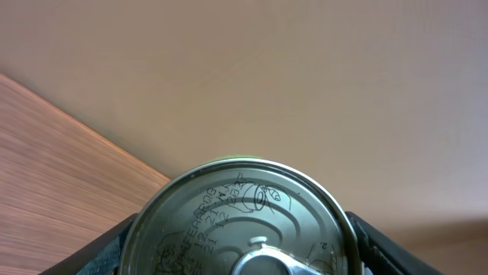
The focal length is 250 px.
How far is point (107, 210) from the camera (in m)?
0.432
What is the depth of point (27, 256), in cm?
32.0
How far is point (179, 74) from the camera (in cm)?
41.6
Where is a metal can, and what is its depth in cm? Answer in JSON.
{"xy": [242, 218], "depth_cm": 8.2}
